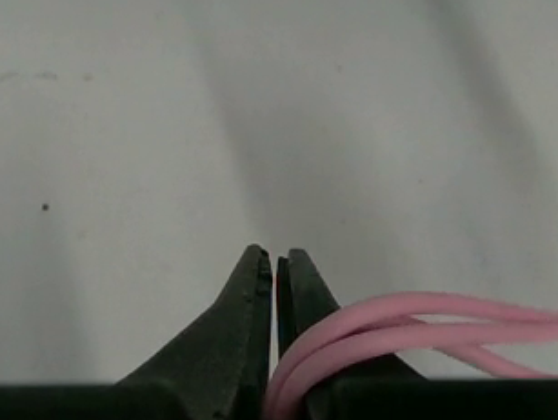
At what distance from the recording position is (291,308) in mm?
108

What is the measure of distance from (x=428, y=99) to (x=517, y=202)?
3.37 inches

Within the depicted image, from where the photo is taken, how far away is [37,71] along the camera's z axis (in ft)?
1.28

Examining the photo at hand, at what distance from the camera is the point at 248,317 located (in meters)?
0.10

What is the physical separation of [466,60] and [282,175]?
0.532ft

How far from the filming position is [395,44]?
1.525 feet

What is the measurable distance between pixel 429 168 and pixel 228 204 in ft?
0.43

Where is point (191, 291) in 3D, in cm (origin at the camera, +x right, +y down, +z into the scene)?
(-4.5, 4.1, 37.3)

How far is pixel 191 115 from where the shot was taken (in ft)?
1.34

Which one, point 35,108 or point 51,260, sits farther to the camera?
point 35,108

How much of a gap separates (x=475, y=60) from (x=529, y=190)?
0.313 feet

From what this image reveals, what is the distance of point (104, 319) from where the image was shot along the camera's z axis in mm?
357

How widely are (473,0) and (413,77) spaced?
3.53 inches

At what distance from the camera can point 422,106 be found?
45.3 cm

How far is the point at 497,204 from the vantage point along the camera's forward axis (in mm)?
442

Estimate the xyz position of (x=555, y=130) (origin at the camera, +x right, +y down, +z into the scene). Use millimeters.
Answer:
(186, -54, 476)

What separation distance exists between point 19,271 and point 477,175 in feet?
0.89

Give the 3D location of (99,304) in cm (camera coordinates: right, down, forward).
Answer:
(-8.9, 4.6, 35.9)

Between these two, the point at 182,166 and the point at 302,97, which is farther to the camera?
the point at 302,97

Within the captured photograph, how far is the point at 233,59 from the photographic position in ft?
1.40

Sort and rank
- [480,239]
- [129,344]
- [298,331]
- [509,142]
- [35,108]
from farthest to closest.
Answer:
1. [509,142]
2. [480,239]
3. [35,108]
4. [129,344]
5. [298,331]

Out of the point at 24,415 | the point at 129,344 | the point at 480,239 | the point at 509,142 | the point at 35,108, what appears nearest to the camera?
the point at 24,415
